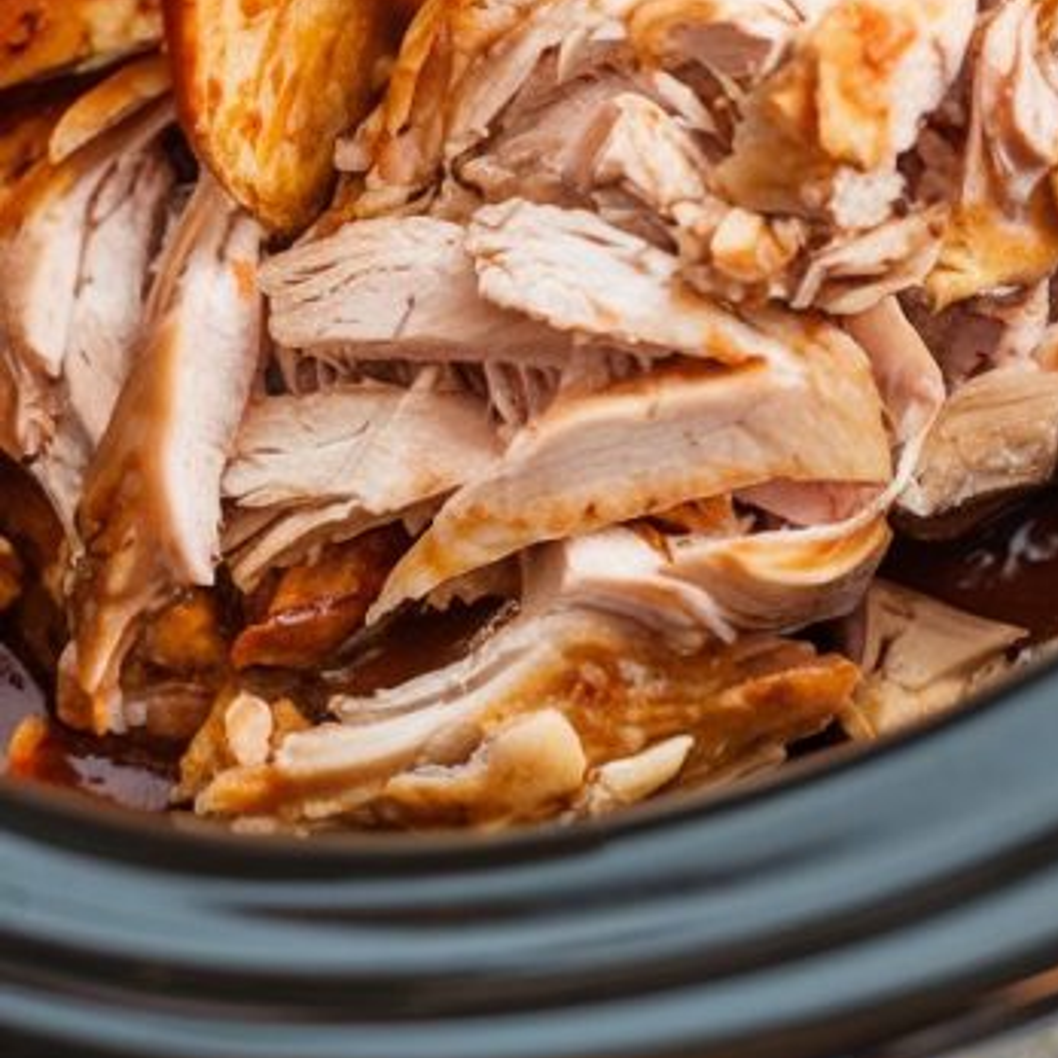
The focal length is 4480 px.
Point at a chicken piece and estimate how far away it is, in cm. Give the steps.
Position in the image: (522, 730)
Opposite edges: (184, 772), (852, 684)
Apparent size = √((852 - 184)² + (772 - 684)²) = 674 px
True size ≈ 8.3 cm
Distance from the camera = focal length · true size / apparent size = 4480 · 8.3 / 674 = 55.2 cm
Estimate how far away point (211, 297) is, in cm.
58.3
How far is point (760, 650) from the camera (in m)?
0.563
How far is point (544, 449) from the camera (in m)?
0.551
